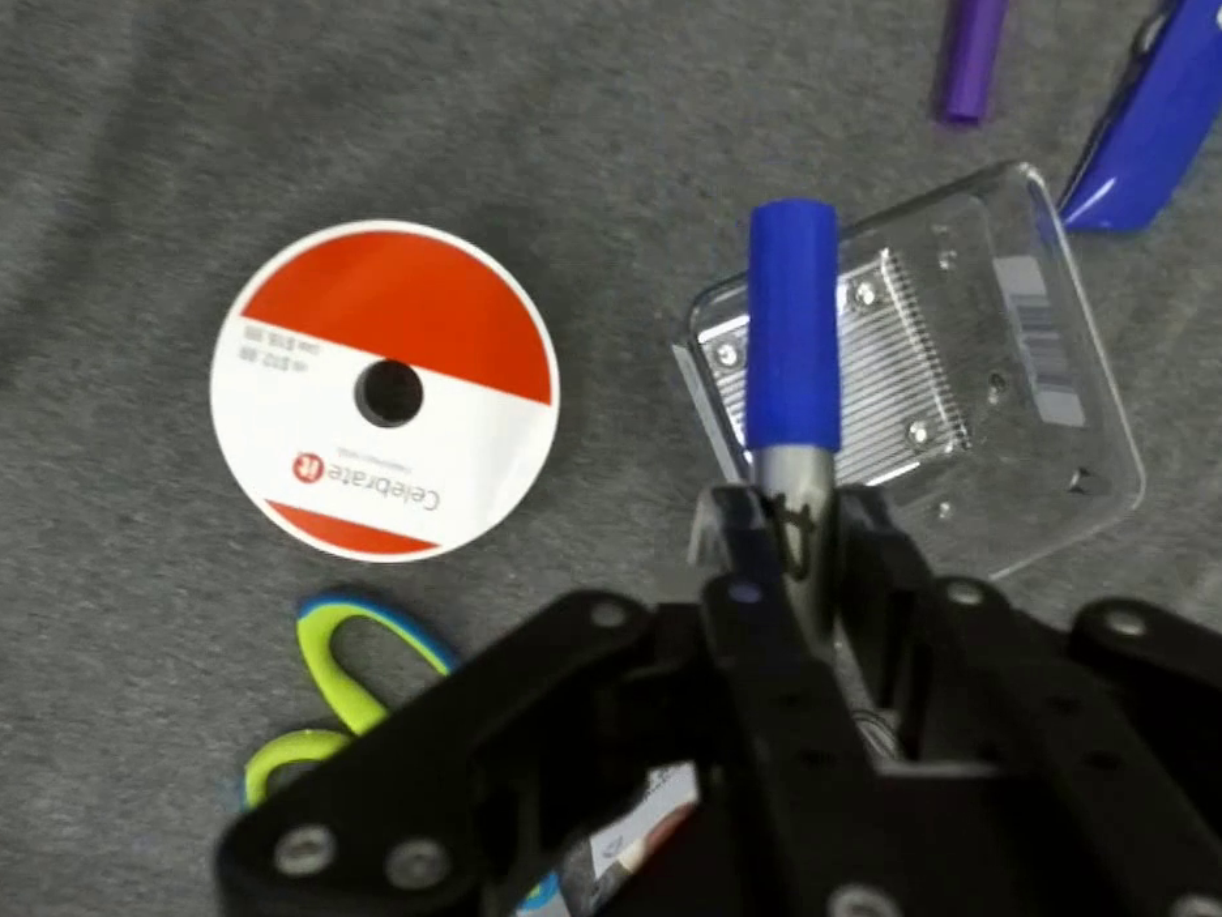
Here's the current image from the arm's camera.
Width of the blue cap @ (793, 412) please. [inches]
Roughly 0.6 in.
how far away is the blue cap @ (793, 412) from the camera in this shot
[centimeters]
16.7 cm from the camera.
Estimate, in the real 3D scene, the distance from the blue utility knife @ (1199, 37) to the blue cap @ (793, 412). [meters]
Straight line: 0.240 m.
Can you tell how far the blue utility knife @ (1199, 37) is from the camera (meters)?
Somewhere near 0.305 m.
